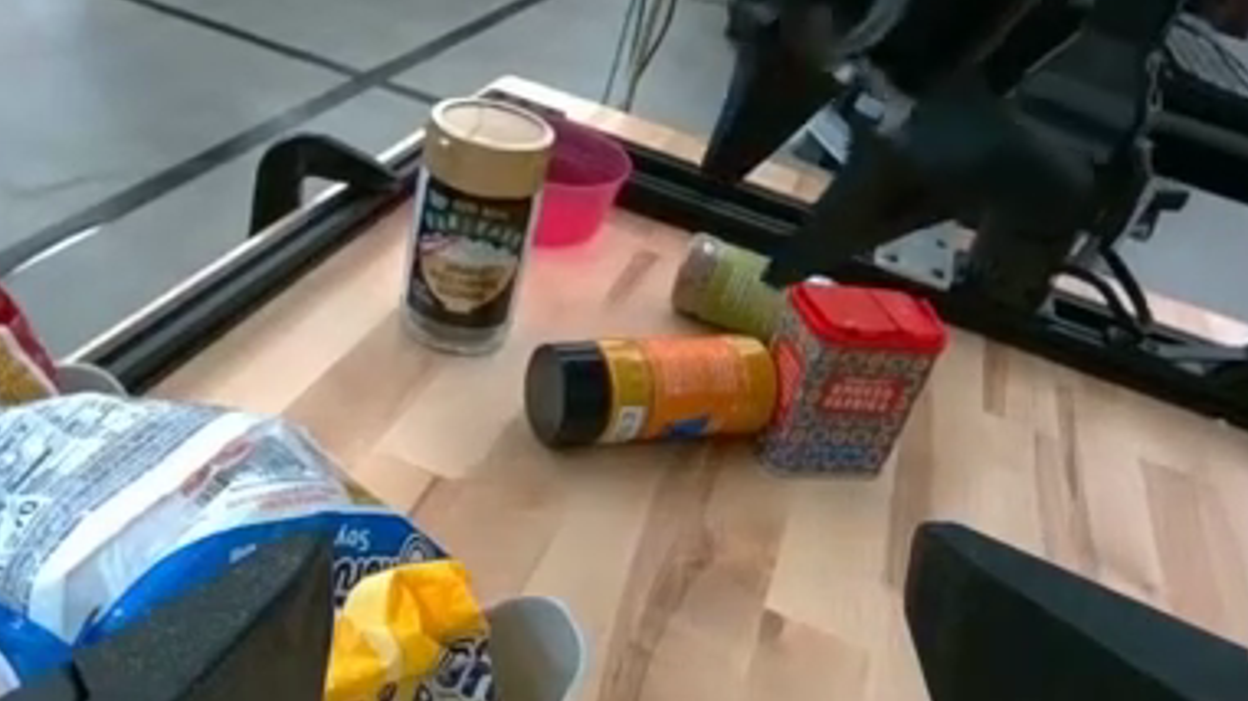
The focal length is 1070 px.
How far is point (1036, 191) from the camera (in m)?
0.331
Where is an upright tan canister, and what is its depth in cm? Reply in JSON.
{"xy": [476, 224], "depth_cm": 48.8}
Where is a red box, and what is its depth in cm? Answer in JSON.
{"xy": [856, 375], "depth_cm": 47.2}
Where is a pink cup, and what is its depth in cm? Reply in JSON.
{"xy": [584, 185], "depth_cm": 67.7}
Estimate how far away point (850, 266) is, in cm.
67.3
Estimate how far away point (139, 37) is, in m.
2.962
